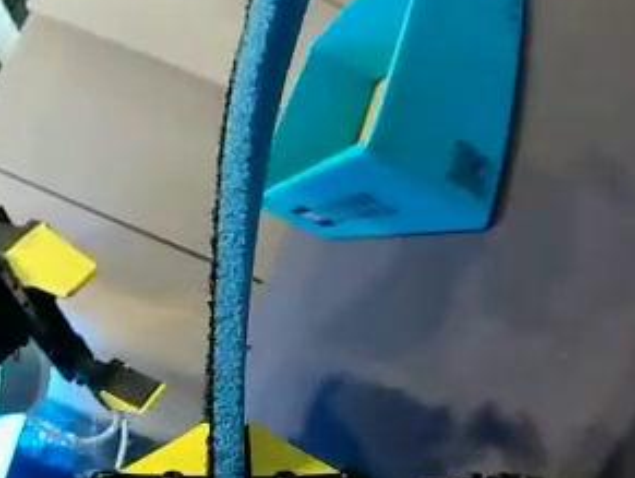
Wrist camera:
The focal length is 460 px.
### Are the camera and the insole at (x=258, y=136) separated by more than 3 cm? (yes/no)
Yes.

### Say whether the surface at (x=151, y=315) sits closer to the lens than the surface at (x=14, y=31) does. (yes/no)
Yes.

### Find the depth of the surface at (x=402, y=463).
The estimated depth of the surface at (x=402, y=463) from the camera is 36 cm.

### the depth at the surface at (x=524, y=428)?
The range from the camera to the surface at (x=524, y=428) is 27 cm.

